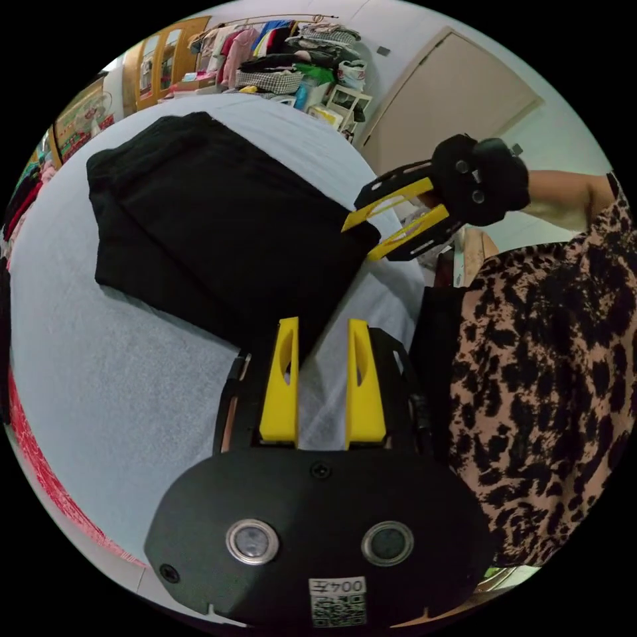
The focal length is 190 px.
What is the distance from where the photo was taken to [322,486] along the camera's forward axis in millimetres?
42
